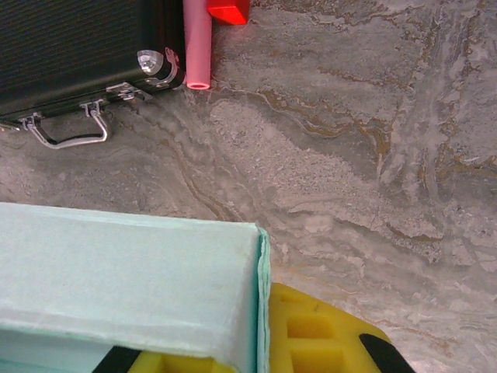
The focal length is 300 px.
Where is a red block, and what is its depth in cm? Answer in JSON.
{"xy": [228, 12], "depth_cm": 27.3}
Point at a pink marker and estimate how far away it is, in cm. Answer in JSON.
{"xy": [197, 17], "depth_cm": 27.7}
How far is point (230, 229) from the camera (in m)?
0.079
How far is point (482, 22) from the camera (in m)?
0.226
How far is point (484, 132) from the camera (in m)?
0.223
